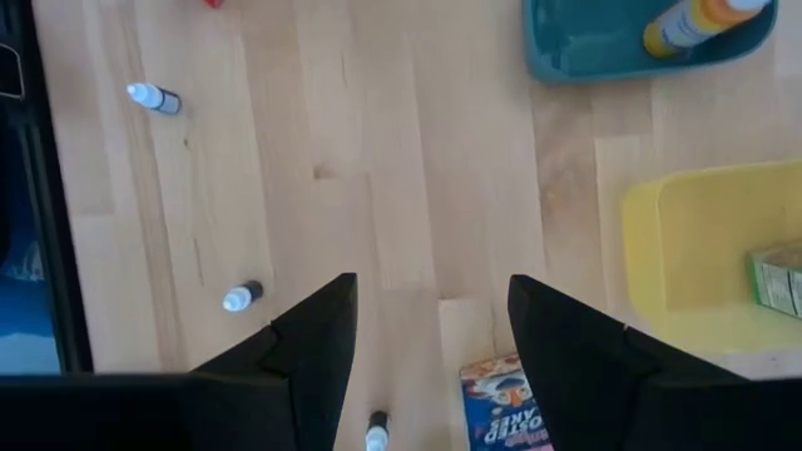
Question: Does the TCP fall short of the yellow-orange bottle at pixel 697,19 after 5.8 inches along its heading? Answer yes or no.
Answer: Yes.

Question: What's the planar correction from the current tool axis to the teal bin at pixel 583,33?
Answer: It's 136 millimetres right and 85 millimetres up in the gripper's frame.

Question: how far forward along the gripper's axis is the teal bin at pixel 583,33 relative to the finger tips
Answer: Approx. 261 millimetres.

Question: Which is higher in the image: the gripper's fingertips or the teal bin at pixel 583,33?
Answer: The teal bin at pixel 583,33 is higher in the image.

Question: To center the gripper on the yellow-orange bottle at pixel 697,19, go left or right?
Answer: It's right for the yellow-orange bottle at pixel 697,19.

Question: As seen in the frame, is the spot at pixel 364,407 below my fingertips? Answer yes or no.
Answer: Yes.

